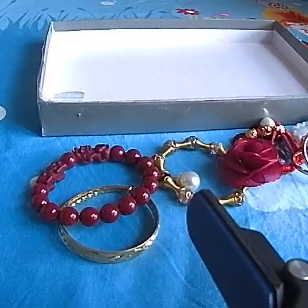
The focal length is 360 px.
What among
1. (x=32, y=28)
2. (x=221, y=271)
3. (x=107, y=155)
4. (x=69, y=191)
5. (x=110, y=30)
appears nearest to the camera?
(x=221, y=271)

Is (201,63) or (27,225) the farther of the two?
(201,63)

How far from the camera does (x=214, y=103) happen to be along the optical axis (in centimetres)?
27.9

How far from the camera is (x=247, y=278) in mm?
83

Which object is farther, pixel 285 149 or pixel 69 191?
pixel 285 149

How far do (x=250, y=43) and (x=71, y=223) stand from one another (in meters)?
0.338

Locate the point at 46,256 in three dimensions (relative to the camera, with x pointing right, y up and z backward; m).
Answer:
(-0.058, -0.061, -0.195)

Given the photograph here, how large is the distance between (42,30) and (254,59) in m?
0.272

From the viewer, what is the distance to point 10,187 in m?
0.229

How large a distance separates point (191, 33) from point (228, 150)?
20.7 centimetres

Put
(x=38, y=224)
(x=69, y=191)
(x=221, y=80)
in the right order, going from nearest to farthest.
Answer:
(x=38, y=224) < (x=69, y=191) < (x=221, y=80)

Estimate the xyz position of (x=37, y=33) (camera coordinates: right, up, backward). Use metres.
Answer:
(-0.145, 0.153, -0.421)

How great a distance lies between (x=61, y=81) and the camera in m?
0.328

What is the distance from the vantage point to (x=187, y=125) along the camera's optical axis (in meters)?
0.290

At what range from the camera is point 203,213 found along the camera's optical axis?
0.110m

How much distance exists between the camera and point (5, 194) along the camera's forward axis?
22.4 centimetres

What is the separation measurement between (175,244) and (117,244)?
0.113 ft

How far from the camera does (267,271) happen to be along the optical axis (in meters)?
0.080

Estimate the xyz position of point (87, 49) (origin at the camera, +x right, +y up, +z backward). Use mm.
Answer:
(-70, 113, -376)

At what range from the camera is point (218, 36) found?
1.387ft

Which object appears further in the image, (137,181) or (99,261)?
(137,181)

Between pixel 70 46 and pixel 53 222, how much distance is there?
0.228 m

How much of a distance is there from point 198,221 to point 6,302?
0.390ft
